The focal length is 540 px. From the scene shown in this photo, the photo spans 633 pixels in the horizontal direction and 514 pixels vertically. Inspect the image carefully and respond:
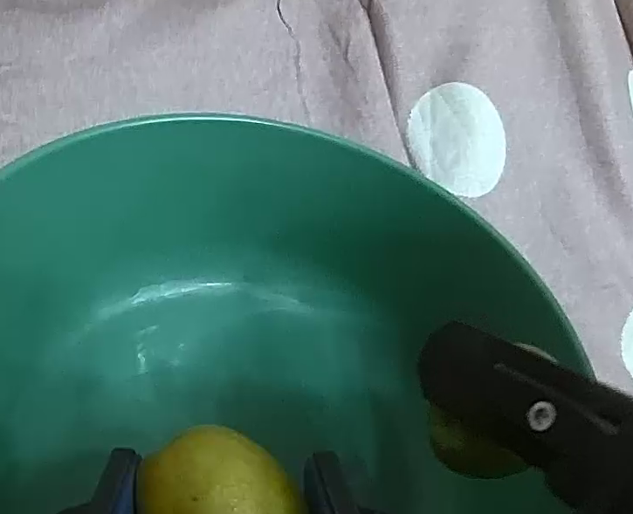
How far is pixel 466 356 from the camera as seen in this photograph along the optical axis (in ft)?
0.346

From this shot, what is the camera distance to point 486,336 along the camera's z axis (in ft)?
0.353

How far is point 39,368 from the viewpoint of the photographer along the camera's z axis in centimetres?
16.2

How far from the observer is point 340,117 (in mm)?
309

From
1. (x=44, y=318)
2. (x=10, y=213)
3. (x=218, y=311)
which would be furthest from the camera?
(x=218, y=311)

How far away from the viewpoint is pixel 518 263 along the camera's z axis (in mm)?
185

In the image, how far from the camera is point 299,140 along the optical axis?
0.198m

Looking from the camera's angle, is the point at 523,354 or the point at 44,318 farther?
the point at 44,318

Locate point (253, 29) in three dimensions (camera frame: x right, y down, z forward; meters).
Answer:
(-0.033, -0.136, 0.298)

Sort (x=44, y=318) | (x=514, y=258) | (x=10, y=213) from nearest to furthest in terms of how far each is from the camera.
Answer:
(x=10, y=213) → (x=44, y=318) → (x=514, y=258)

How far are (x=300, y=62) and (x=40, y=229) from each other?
20.4cm

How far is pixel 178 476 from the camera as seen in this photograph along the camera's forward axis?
0.316 feet

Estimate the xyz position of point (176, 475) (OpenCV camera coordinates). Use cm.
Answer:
(-2.7, 4.3, 9.6)

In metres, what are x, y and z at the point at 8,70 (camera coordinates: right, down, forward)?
(-0.142, -0.096, 0.216)

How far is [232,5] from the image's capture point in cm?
28.9

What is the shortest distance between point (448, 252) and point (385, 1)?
0.607 feet

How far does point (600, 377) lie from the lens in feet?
0.951

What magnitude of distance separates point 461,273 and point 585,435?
0.422 feet

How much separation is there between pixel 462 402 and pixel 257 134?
0.418 feet

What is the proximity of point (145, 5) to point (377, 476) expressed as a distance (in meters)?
0.253

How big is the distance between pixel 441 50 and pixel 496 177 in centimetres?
8.5

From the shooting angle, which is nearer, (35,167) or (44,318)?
(35,167)

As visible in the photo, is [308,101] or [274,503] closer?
[274,503]
